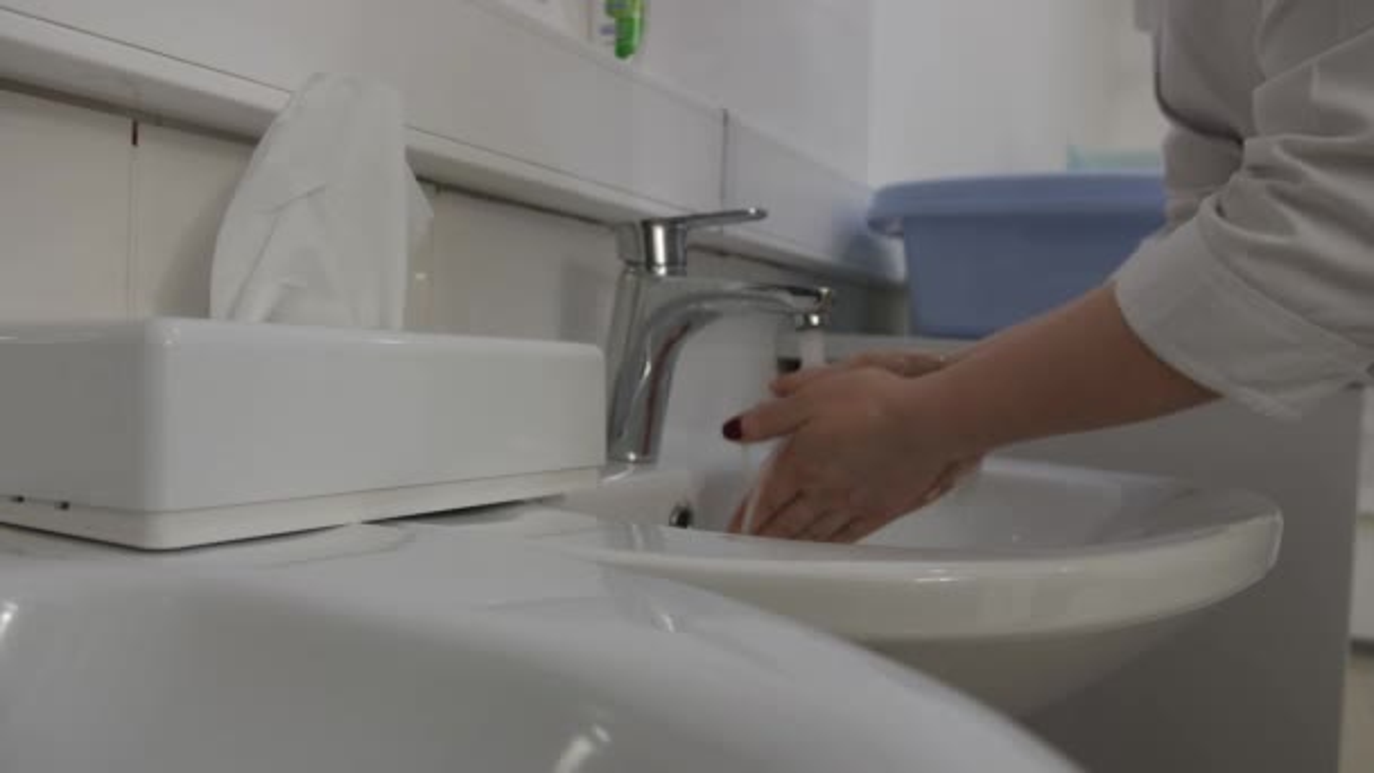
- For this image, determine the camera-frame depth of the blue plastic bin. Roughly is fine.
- 116 centimetres
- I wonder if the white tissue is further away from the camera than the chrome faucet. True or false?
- False
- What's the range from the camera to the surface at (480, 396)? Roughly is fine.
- 53 centimetres
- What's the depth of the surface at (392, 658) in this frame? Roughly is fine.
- 38 centimetres
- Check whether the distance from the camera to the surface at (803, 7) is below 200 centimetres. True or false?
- True
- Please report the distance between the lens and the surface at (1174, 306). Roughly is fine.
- 55 centimetres
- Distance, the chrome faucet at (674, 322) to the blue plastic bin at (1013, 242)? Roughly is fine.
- 43 centimetres
